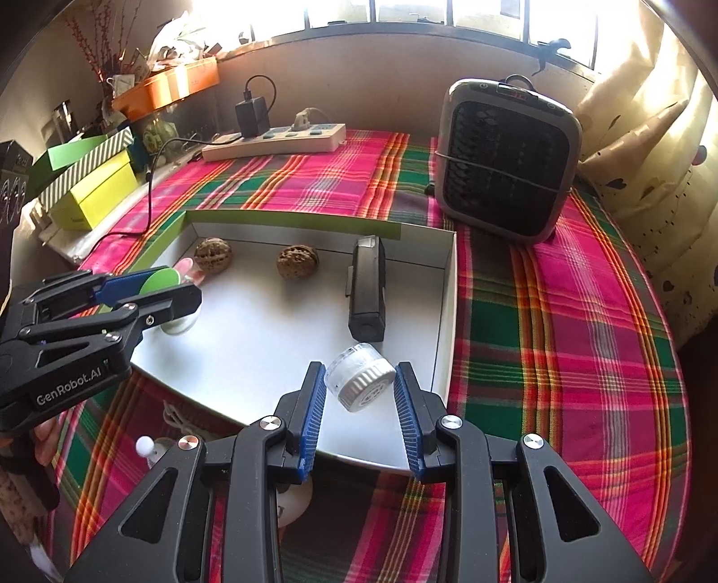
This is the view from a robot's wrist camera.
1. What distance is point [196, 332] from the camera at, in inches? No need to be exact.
7 in
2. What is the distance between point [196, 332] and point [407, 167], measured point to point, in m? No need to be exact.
0.30 m
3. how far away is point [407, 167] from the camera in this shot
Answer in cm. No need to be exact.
32 cm
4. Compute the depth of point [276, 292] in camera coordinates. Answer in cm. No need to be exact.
19 cm
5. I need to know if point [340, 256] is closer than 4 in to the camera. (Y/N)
N
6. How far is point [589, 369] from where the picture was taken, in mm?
138 mm
